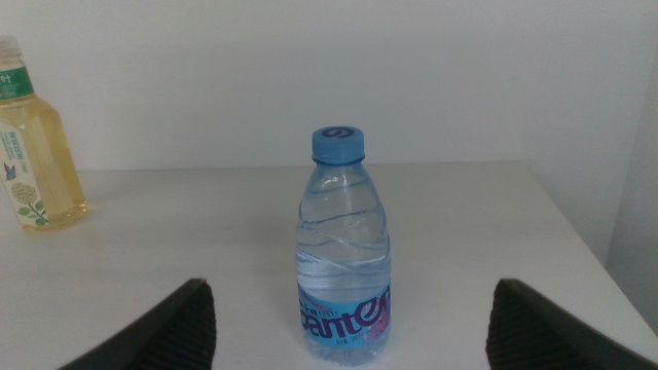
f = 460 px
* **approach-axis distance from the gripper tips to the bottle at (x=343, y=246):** 14 cm
